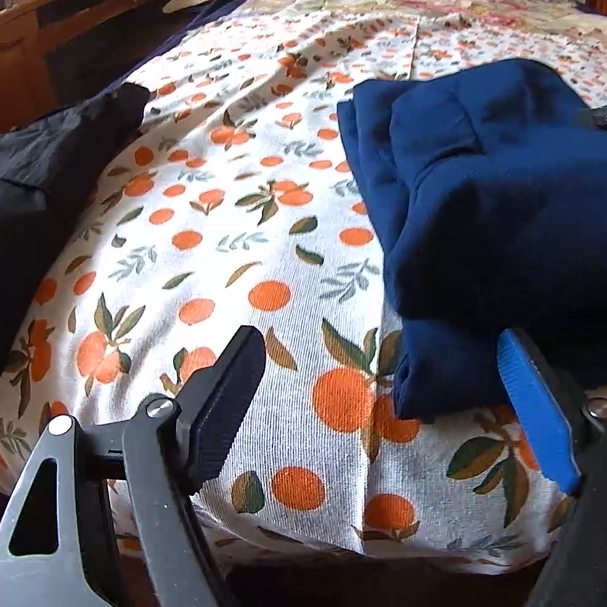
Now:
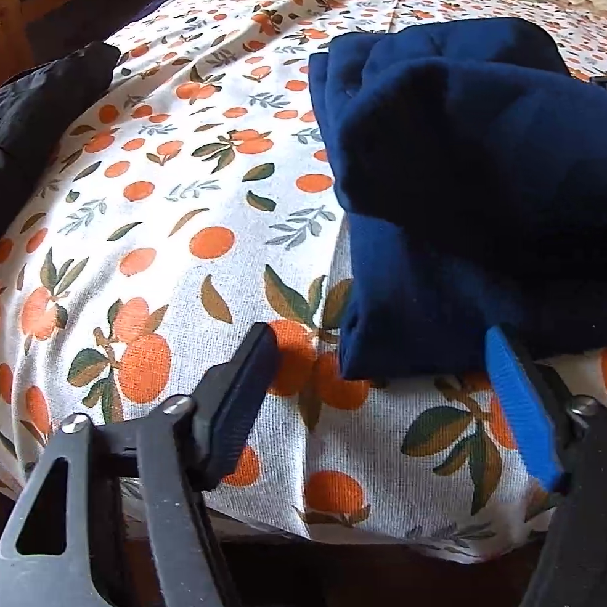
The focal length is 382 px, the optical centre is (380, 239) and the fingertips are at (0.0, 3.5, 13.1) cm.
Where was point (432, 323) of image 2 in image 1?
[471, 368]
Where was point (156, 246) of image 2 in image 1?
[214, 297]
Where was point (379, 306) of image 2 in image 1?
[426, 355]
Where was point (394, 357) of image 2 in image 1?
[441, 398]
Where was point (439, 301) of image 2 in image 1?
[476, 349]
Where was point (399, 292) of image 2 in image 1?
[442, 342]
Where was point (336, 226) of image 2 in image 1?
[381, 279]
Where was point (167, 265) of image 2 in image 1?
[228, 316]
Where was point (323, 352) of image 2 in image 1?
[381, 395]
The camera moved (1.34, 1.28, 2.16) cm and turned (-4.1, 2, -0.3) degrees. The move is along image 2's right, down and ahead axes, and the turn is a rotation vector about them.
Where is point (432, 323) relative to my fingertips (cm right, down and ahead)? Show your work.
In image 1: (471, 368)
Lens distortion: too large to triangulate
Estimated depth ≈ 11.8 cm
Right of the camera = (x - centre x) · depth / focal length = (432 - 380) · 11.8 / 382 = 1.6 cm
Down from the camera = (y - centre y) · depth / focal length = (323 - 239) · 11.8 / 382 = 2.6 cm
Offset = (right, down, depth) - fingertips = (1.6, 2.6, 11.8) - (0.0, 3.5, 13.1) = (1.6, -0.9, -1.3) cm
Between the fingers? maybe
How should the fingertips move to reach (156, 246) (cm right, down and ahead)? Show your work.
In image 1: (214, 297)
Lens distortion: too large to triangulate
Estimated depth ≈ 15.4 cm
Right of the camera ≈ -10.3 cm
Down from the camera ≈ 0.3 cm
Offset = (right, down, depth) - fingertips = (-10.3, 0.3, 15.4) - (0.0, 3.5, 13.1) = (-10.3, -3.2, 2.3) cm
Between the fingers? no
